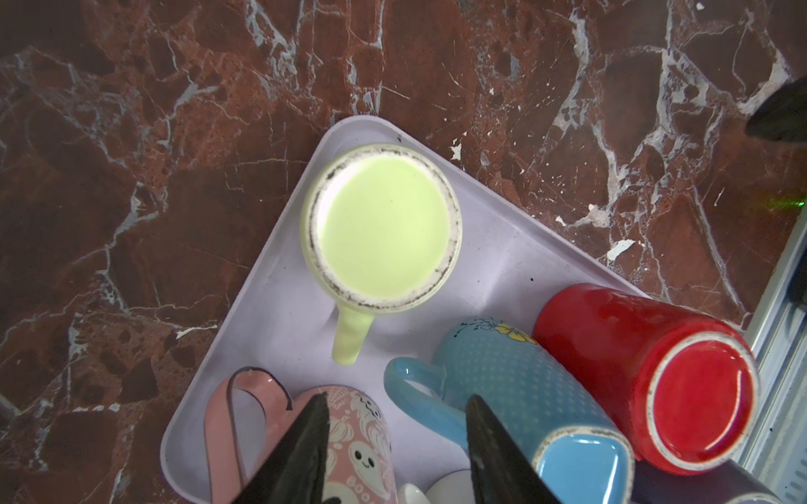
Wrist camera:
**To get to the blue mug @ <489, 361> in this view, which way must the red mug @ <665, 366> slide, left or right?**
left

**Which side is the pink ghost-patterned mug @ <359, 480> on compared to the blue mug @ <489, 361> in the image, right or left?**
left

**Is the pink ghost-patterned mug @ <359, 480> located up or down from the red mug @ <665, 366>, as seen in the picture?**
down

**When the blue mug @ <489, 361> is moved to the pink ghost-patterned mug @ <359, 480>, is the motion up or down in the image?**
down

